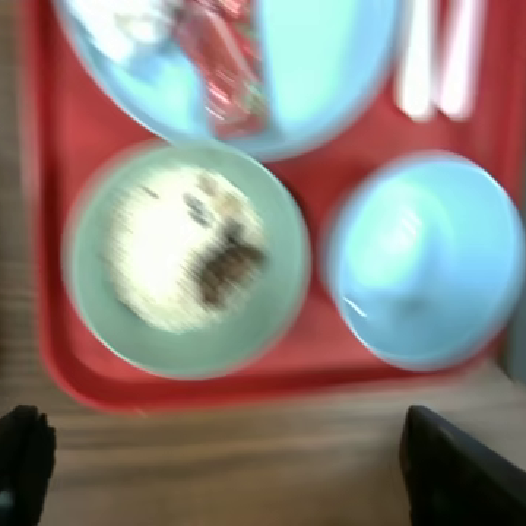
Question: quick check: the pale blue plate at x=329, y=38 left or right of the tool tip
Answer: Right

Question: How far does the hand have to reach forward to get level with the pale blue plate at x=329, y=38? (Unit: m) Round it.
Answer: About 0.24 meters

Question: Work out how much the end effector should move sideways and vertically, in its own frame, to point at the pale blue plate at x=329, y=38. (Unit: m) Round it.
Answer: Right 0.06 meters, up 0.07 meters

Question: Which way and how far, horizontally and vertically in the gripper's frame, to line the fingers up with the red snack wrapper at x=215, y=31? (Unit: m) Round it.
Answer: Left 0.01 meters, up 0.07 meters

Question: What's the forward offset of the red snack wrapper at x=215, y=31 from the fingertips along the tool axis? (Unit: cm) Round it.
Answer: About 21 centimeters

